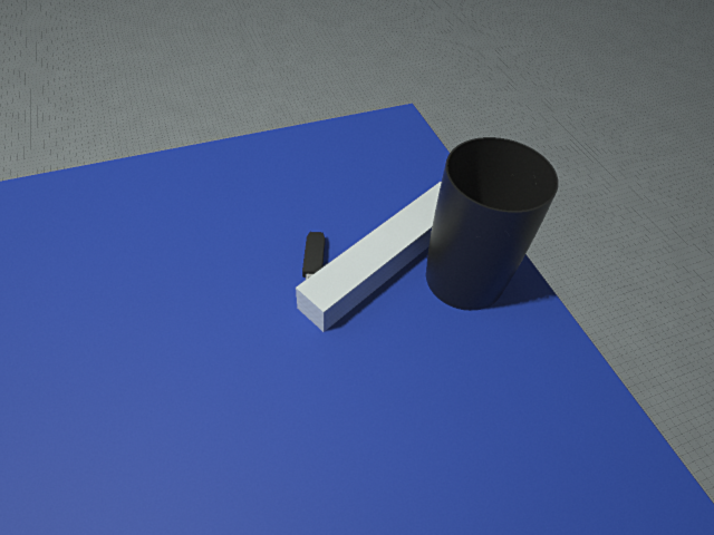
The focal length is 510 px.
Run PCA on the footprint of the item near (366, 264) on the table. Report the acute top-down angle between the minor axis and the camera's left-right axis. 41°
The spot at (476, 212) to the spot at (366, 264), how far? 3.7 in
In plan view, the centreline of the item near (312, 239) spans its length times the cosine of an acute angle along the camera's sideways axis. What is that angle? 88°
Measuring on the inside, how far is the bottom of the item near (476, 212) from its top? 3.9 in
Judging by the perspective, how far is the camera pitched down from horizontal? 51°
